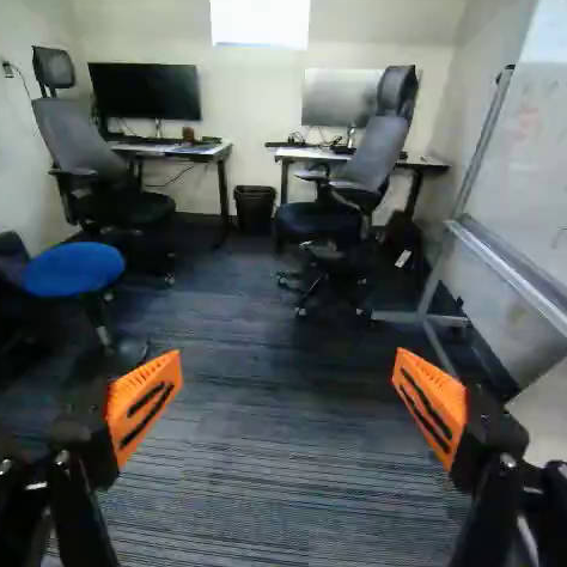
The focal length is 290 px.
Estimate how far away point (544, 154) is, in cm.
83.2
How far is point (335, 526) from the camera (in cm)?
87.9
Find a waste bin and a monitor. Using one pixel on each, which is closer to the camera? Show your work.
Waste bin: pixel (255, 201), depth ~ 251.0 cm
Monitor: pixel (130, 91), depth ~ 215.7 cm
Compare the depths: 215.7 < 251.0
Closer: monitor
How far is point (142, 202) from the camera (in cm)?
177.3
